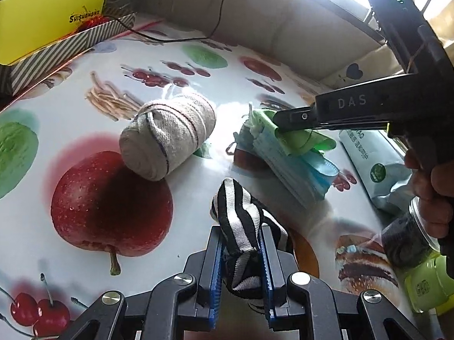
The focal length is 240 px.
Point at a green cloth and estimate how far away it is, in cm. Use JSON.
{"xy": [298, 142], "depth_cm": 18.9}
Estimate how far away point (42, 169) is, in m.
0.123
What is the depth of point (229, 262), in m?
0.103
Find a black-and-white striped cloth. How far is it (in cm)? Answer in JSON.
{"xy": [240, 214], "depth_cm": 11.7}
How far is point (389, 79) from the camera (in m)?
0.095
